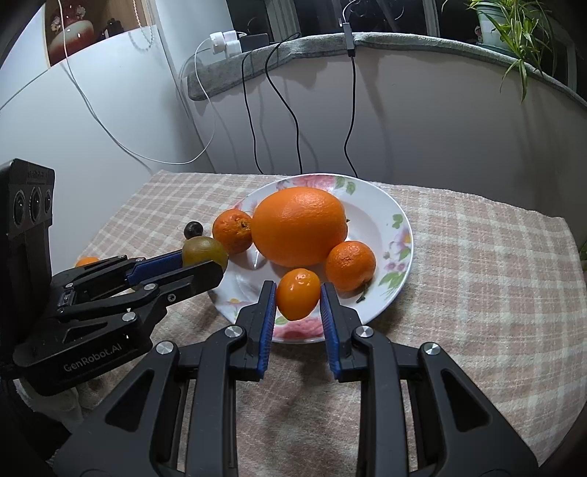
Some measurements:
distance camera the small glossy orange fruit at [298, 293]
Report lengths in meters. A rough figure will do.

0.11 meters, roughly.

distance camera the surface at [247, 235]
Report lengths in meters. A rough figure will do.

0.19 meters, roughly.

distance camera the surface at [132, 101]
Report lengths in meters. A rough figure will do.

0.35 meters, roughly.

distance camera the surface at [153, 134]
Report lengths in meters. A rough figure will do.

0.44 meters, roughly.

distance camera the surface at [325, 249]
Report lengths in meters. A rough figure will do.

0.16 meters, roughly.

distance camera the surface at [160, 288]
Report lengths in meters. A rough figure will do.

0.10 meters, roughly.

